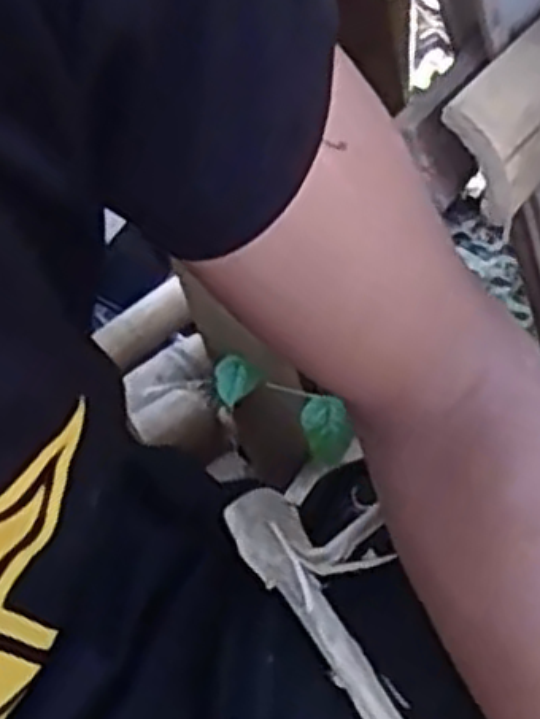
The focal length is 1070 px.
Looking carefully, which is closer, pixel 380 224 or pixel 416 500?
pixel 380 224

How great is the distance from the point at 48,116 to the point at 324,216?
0.274 ft

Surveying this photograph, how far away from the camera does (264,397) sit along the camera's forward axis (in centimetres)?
64.7

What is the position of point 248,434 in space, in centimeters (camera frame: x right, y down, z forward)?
(-1.3, 4.5, 65.7)

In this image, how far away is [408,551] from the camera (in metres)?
0.36

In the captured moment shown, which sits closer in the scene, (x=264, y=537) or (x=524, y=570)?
(x=524, y=570)

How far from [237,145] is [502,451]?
130 millimetres

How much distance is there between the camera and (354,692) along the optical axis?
1.230 feet

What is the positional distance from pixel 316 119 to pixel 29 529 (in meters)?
0.13

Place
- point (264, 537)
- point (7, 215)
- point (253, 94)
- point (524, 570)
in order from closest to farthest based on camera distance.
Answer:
point (7, 215) < point (253, 94) < point (524, 570) < point (264, 537)

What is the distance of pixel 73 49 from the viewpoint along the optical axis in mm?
214

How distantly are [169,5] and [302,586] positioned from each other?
22.9 cm

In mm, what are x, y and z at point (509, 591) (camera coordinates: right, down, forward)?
(71, 69, 321)

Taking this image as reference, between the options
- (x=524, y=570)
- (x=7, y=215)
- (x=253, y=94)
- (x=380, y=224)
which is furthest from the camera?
(x=524, y=570)

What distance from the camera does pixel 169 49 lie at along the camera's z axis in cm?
23.4

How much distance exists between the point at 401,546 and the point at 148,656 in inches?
3.69

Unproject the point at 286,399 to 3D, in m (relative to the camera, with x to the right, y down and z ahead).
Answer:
(0.010, 0.023, 0.645)

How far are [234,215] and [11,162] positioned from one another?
0.208 feet

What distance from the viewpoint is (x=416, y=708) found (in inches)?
14.76

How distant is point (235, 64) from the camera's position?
0.25 meters

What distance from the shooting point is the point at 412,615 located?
38.4cm

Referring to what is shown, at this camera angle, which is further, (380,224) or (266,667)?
(266,667)

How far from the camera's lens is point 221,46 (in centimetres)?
24.3
